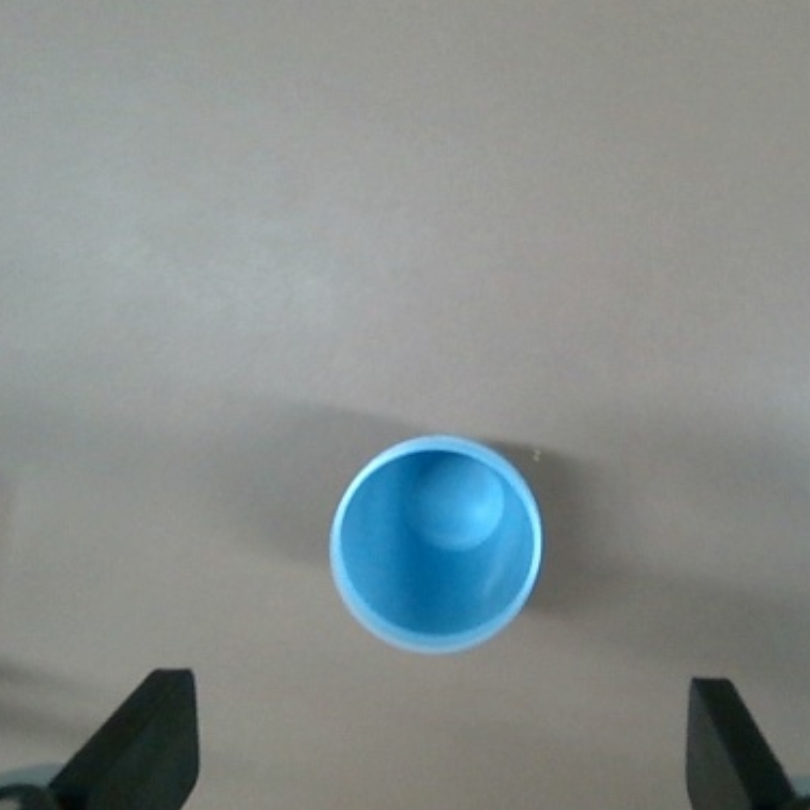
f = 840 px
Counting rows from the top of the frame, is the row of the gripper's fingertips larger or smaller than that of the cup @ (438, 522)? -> The row number is larger for the gripper's fingertips.
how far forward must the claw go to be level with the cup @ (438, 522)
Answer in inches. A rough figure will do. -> 10 in in the pointing direction.
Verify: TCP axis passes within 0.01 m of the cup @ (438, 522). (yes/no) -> no
